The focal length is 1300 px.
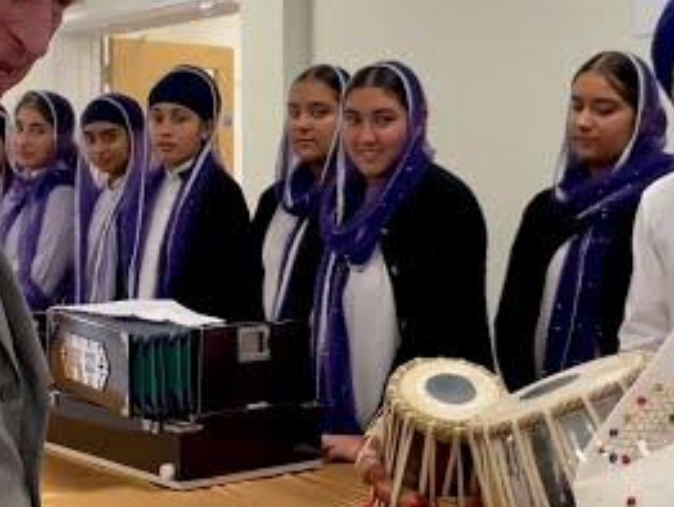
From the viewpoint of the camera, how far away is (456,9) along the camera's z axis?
521cm

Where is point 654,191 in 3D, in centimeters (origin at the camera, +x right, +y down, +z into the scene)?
(66, -13, 276)

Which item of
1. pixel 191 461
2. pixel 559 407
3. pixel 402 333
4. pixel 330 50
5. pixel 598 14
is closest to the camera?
pixel 559 407

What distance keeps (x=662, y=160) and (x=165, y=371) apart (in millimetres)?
1367

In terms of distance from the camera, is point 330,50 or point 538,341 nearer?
point 538,341

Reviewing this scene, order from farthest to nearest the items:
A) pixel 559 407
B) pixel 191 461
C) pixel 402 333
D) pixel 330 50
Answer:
pixel 330 50 > pixel 402 333 > pixel 191 461 > pixel 559 407

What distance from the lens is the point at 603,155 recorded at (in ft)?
10.3

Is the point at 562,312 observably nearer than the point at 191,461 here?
No

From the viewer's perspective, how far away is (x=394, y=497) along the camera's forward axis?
1.83 meters

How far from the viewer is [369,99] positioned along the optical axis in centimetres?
319

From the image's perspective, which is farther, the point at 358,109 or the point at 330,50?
the point at 330,50

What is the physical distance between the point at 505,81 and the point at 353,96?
1912mm

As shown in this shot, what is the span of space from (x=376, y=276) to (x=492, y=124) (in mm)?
2089

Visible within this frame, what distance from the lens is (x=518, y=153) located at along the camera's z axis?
4977 millimetres

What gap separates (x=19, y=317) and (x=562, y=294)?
79.4 inches

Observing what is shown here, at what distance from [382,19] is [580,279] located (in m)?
2.75

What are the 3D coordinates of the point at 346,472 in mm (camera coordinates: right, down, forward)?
(15, 395, 2359)

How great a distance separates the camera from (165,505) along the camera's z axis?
212 centimetres

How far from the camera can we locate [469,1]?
16.9 feet

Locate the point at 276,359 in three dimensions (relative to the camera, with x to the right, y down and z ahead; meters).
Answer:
(-0.11, 0.19, 2.39)

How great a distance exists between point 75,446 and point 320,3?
12.6 ft

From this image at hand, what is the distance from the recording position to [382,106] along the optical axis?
317 centimetres

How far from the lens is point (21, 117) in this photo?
501 centimetres
